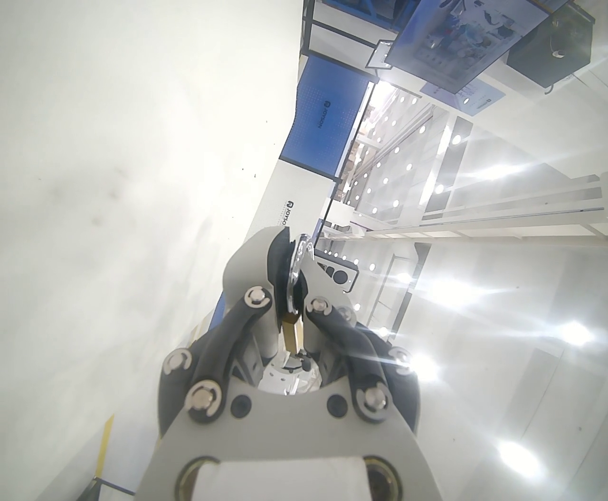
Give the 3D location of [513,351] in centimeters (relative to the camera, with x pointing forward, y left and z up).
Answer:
(364.3, -376.1, -174.2)

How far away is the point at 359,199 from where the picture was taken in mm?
9461

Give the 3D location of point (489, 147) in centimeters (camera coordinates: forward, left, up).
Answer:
(456.6, -414.5, 218.1)

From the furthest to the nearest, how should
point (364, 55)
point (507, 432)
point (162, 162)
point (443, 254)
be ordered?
point (443, 254)
point (507, 432)
point (364, 55)
point (162, 162)

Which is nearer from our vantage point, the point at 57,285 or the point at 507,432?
the point at 57,285

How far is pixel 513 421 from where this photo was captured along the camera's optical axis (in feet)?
10.924

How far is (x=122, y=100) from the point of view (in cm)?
11.0

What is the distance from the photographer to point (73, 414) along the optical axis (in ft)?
0.546

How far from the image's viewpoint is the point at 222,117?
227mm

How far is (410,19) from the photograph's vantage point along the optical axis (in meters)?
1.658

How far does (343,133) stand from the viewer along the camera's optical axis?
3.148 meters

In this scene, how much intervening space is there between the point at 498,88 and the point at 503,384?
4584mm

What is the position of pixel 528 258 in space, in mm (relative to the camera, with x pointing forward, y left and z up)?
(3886, -4268, -146)

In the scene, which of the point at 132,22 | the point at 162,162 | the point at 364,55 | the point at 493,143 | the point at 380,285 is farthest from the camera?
the point at 380,285

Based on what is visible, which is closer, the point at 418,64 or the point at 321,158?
the point at 418,64

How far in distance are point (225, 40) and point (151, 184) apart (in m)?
0.132

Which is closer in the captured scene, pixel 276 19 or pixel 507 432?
pixel 276 19

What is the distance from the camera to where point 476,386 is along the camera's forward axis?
4.024m

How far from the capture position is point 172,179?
185mm

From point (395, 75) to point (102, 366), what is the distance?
3938 millimetres

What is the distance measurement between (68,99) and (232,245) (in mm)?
475

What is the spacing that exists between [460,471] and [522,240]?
176.72 inches

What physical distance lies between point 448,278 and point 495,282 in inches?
39.74
